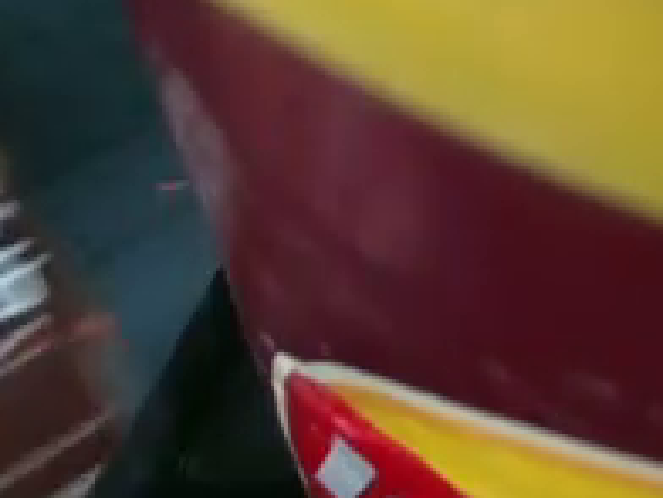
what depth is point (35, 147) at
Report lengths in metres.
0.447m

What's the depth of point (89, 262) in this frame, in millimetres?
495mm

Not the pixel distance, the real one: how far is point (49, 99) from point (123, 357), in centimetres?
10.5cm

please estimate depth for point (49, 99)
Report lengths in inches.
17.2in

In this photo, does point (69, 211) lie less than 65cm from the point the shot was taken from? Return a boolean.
True

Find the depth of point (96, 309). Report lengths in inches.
18.0in

